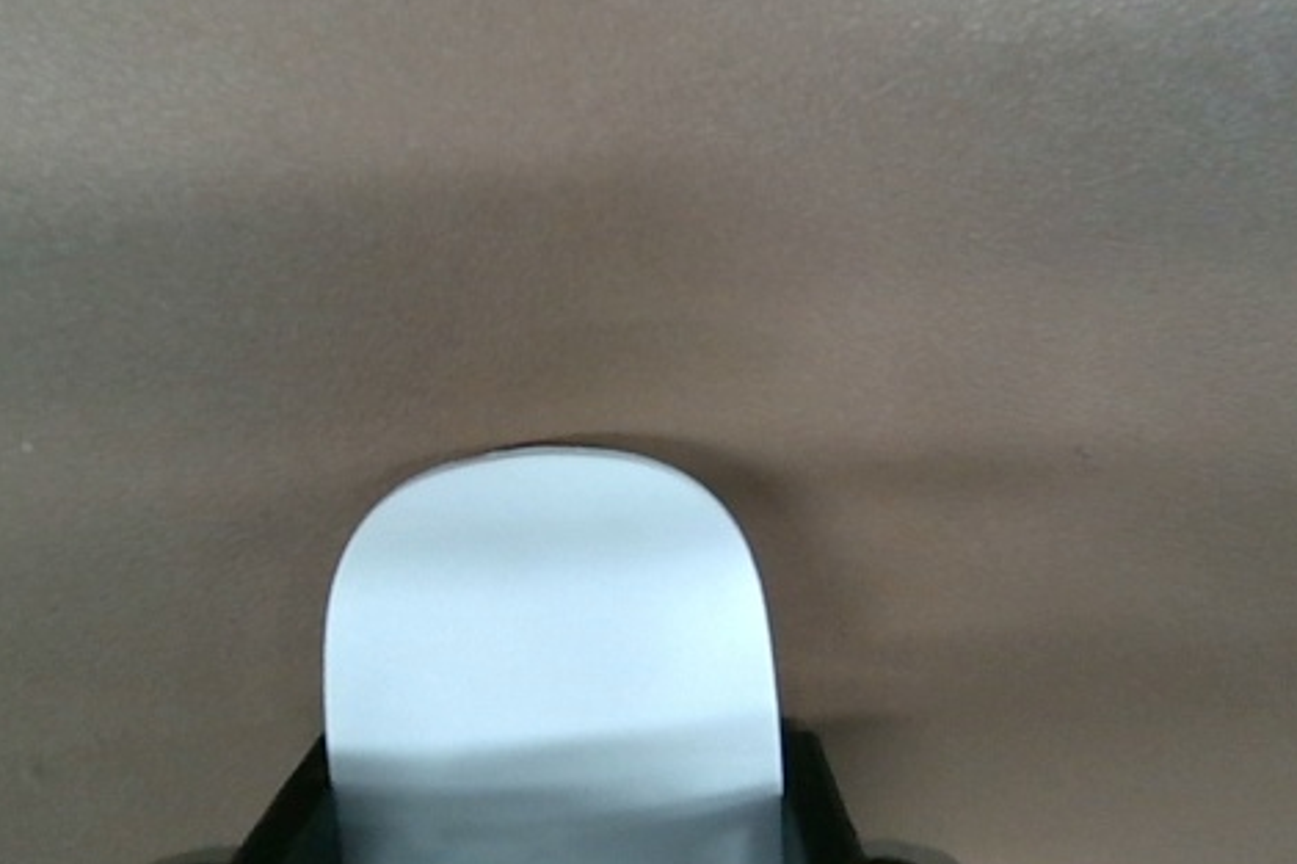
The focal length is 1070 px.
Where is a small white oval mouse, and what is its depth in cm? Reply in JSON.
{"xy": [553, 674], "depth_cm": 13.5}
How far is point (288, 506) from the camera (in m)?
0.144
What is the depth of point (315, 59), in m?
0.129
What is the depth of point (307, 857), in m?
0.129
